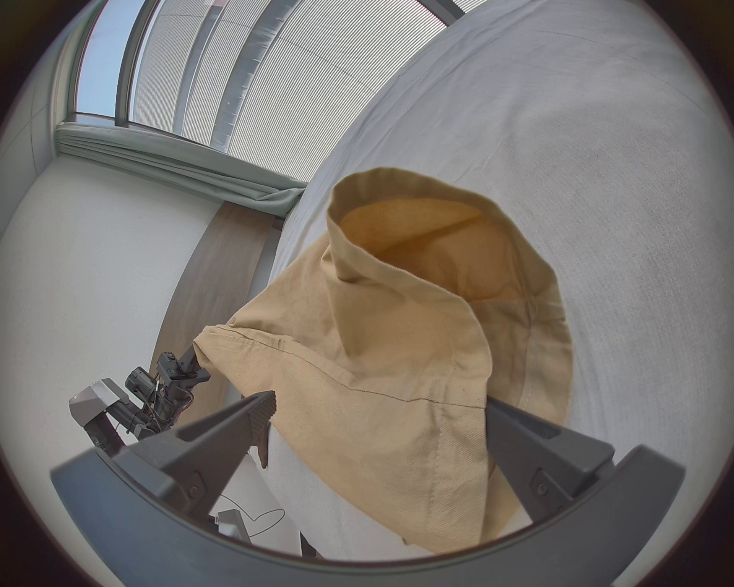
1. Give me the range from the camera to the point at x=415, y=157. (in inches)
9.3
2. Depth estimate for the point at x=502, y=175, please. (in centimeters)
12.4
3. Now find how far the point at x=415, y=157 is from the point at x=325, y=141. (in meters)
1.060
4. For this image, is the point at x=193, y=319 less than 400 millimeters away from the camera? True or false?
false
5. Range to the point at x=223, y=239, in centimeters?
103.7
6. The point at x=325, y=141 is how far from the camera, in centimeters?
97.0
